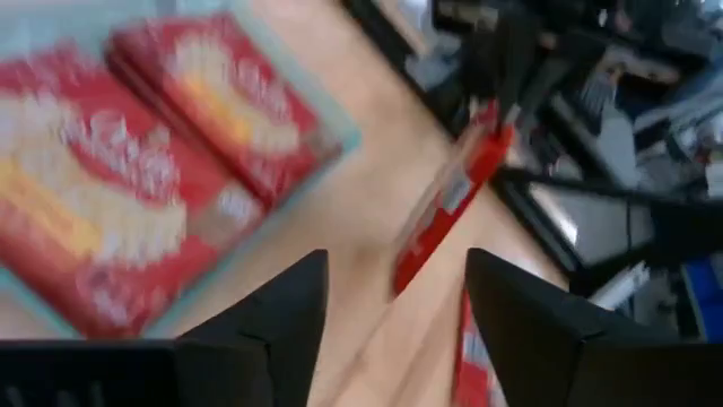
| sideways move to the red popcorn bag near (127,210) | 133mm left |
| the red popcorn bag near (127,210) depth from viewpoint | 187mm |
